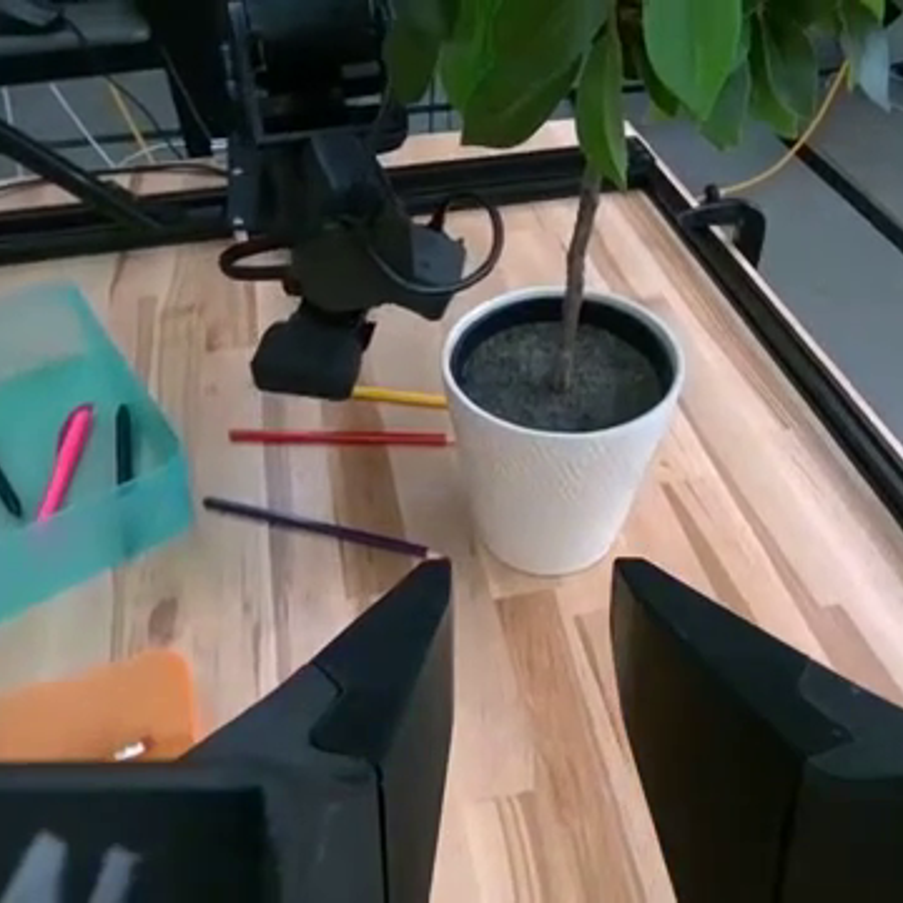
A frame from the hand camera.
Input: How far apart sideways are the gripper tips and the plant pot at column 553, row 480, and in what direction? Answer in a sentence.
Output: The TCP must translate sideways to align with the plant pot at column 553, row 480, by 3.6 cm right.
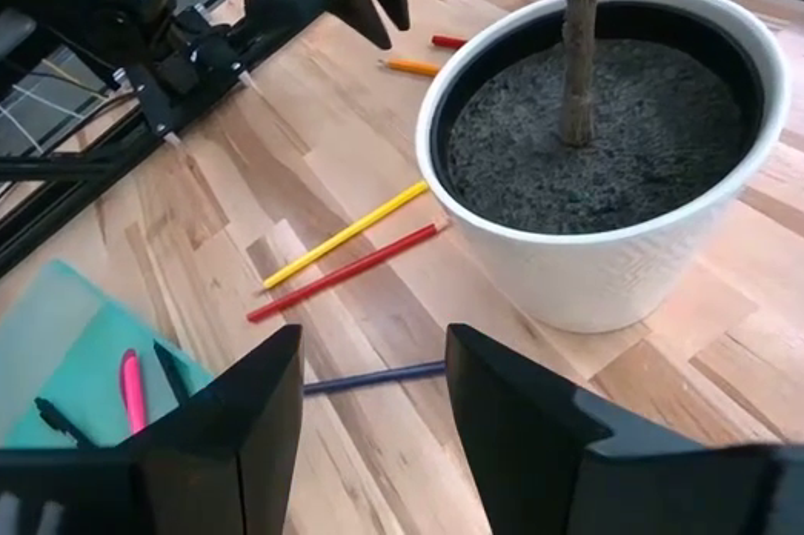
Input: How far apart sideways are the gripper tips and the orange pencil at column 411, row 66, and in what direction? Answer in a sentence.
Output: The TCP must translate sideways to align with the orange pencil at column 411, row 66, by 5.9 cm right.
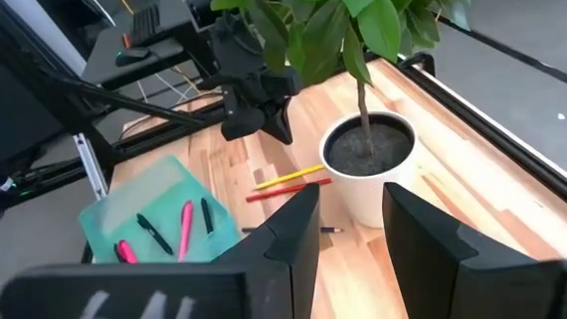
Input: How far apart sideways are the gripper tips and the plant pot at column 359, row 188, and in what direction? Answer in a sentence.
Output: The TCP must translate sideways to align with the plant pot at column 359, row 188, by 3.3 cm right.
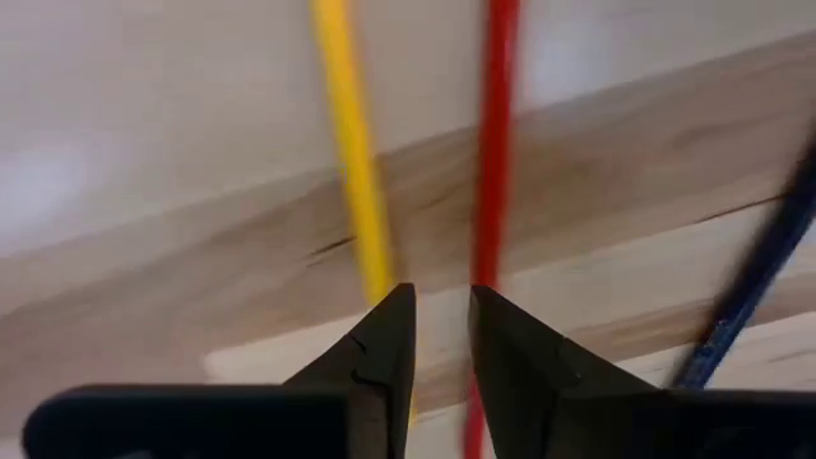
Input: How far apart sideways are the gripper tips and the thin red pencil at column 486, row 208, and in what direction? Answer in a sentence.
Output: The TCP must translate sideways to align with the thin red pencil at column 486, row 208, by 1.0 cm right.
